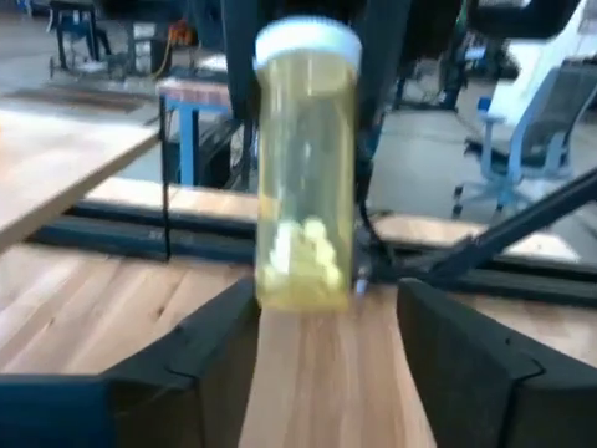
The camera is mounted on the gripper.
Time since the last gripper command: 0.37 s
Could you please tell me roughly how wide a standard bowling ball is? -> A standard bowling ball is about 22 centimetres in diameter.
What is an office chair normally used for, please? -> Sitting at a desk.
What's the distance between pixel <87, 351> and the yellow bottle near <304, 176>? Reply in plain English. -> Around 30.3 cm, point to point.
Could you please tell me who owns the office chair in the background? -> Sorry, the photo can't show that.
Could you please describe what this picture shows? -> A translucent yellowish bottle with a white cap and small pale pieces inside is seen near dark gripper fingers above a wooden surface, with a blurry workspace and an office chair behind it.
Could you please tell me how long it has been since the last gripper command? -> It has been 0.37 s since the last gripper command.
